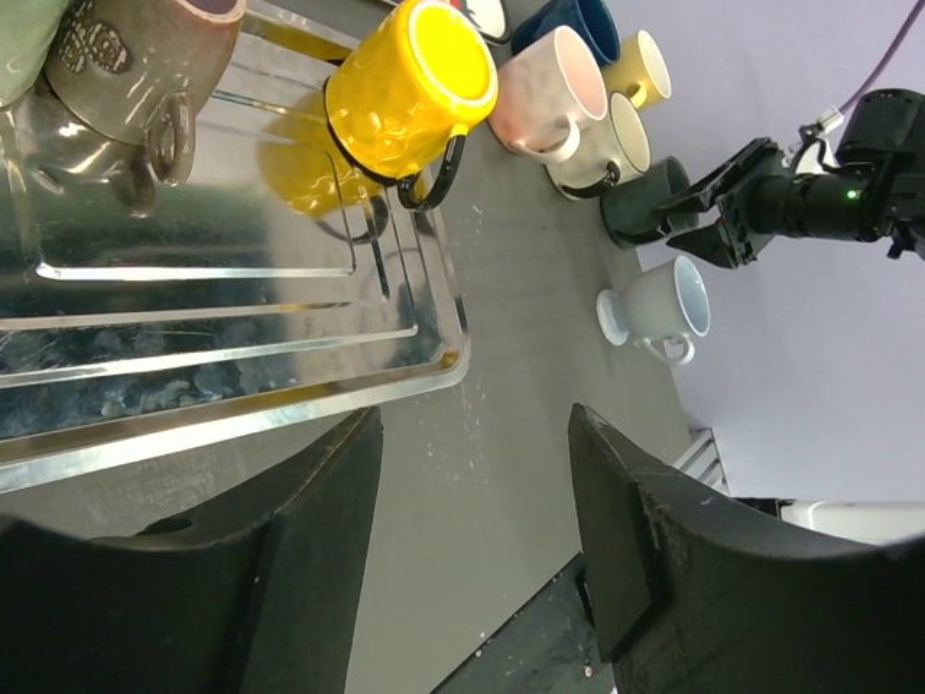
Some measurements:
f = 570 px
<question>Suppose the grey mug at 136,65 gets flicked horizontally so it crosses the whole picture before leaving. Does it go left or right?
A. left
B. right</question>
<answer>B</answer>
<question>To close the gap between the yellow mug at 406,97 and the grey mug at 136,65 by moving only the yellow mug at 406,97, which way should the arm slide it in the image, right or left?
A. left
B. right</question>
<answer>A</answer>
